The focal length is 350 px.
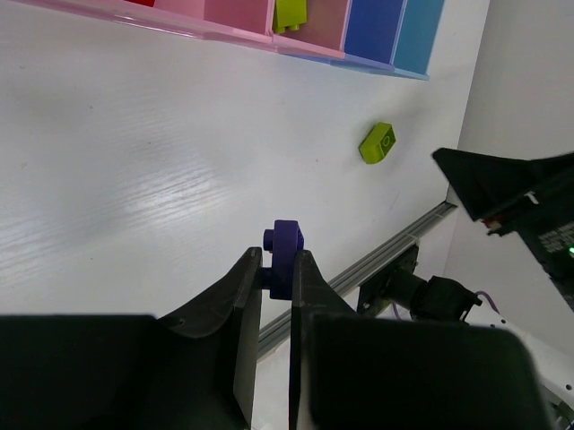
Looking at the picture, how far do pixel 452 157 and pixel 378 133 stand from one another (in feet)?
0.434

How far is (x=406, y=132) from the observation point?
1.722ft

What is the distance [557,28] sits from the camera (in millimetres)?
576

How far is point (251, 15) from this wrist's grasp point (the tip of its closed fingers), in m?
0.159

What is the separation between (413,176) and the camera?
59.5 centimetres

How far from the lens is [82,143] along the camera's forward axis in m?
0.227

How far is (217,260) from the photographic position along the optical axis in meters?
0.346

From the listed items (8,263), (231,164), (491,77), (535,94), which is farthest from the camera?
(491,77)

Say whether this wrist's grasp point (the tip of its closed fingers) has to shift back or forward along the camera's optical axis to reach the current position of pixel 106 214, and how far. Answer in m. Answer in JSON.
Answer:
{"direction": "forward", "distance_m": 0.104}

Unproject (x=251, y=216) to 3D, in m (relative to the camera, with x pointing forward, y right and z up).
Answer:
(0.358, -0.036, 0.002)

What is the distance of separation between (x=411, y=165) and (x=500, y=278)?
1.386 ft

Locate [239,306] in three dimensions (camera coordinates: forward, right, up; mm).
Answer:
(87, -12, -22)

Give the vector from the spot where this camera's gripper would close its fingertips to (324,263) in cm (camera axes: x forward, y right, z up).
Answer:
(34.1, 5.8, -4.7)

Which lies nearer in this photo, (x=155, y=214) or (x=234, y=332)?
(x=234, y=332)

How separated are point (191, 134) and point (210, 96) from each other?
34 mm

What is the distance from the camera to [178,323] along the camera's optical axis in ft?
0.236

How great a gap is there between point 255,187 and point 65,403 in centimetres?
32.2

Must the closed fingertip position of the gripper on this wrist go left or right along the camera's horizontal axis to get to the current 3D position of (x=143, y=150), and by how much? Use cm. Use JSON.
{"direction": "left", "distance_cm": 9.9}

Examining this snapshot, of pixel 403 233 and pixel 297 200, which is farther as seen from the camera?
pixel 403 233

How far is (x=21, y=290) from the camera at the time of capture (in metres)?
0.231

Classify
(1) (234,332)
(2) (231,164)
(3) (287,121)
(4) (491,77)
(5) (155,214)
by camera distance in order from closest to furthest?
(1) (234,332)
(5) (155,214)
(2) (231,164)
(3) (287,121)
(4) (491,77)

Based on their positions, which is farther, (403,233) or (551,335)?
(551,335)

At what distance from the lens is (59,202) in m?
0.229

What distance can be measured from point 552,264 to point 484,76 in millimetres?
503

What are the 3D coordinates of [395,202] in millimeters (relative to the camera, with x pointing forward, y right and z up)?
(587, 181, 26)

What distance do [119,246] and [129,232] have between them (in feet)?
0.043

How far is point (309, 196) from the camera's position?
414 mm
